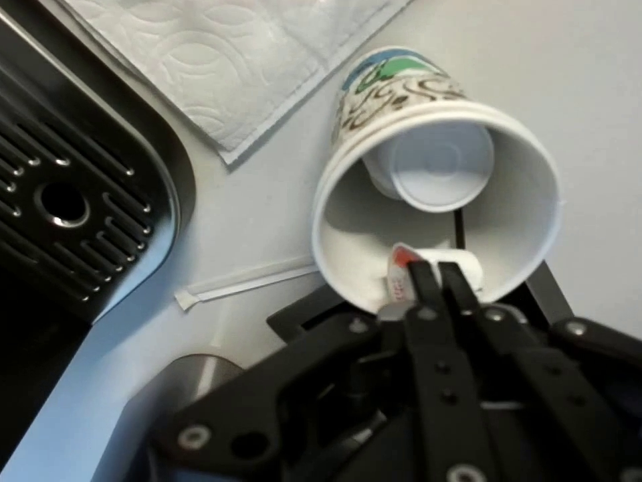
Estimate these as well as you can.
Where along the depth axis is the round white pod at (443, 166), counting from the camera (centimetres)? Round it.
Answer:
~18 centimetres
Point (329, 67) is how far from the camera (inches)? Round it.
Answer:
~10 inches
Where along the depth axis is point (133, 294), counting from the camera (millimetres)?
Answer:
~338 millimetres
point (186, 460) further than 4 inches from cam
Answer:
No
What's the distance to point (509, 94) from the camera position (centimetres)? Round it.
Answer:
~26 centimetres
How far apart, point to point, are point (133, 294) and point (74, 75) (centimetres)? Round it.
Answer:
~16 centimetres
